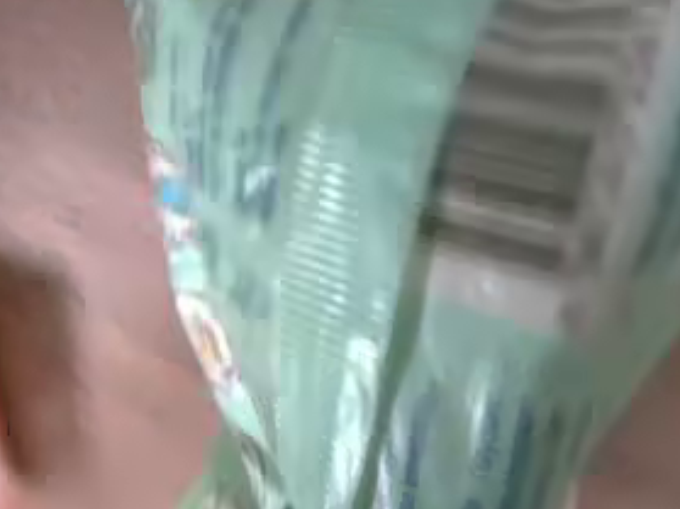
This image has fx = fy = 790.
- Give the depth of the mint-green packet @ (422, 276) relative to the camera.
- 6.6 centimetres
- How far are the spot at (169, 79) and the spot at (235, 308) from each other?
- 2.6 centimetres
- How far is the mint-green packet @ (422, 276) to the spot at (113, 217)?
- 8.4 centimetres
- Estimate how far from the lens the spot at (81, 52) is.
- 12.5 centimetres
